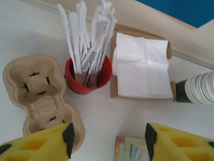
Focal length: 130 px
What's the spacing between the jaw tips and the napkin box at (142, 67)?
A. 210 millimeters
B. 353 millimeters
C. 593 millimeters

B

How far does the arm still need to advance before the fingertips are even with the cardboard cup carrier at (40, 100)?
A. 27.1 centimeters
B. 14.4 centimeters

B

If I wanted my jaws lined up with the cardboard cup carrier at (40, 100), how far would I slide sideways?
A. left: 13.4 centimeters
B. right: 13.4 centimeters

A

